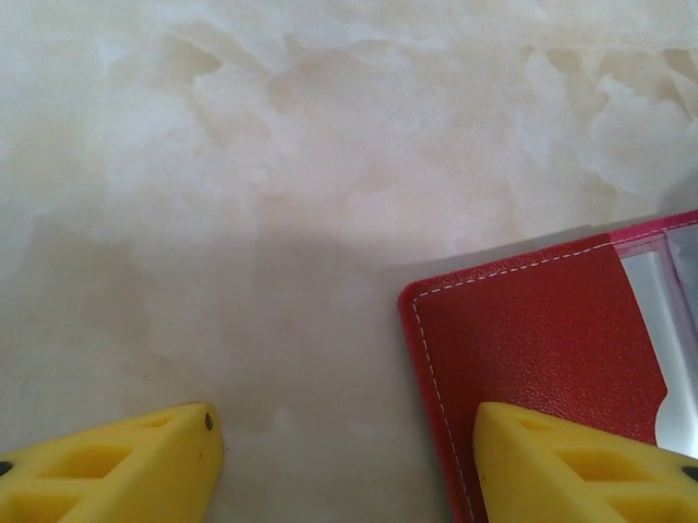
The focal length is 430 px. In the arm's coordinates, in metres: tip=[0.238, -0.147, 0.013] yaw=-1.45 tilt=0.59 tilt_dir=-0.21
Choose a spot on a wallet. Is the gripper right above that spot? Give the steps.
Wallet: at (575, 331)
Going straight down, the gripper lands at: (341, 416)
Error right in the picture: about 0.057 m
Error up in the picture: about 0.019 m
Picture right, in the arm's axes = (cos(yaw), sin(yaw)) = (cos(-1.45), sin(-1.45)) = (0.121, -0.993)
Picture up, in the arm's axes = (-sin(yaw), cos(yaw)) = (0.993, 0.121)
Move = error right * picture right + error up * picture up = 0.057 * (0.121, -0.993) + 0.019 * (0.993, 0.121) = (0.026, -0.054) m
New position = tip + move = (0.238, -0.147) + (0.026, -0.054) = (0.264, -0.201) m
Length of the move = sqrt(0.026^2 + (-0.054)^2) = 0.060 m
Lined up (within 0.02 m)? 0.060 >= 0.02, so no
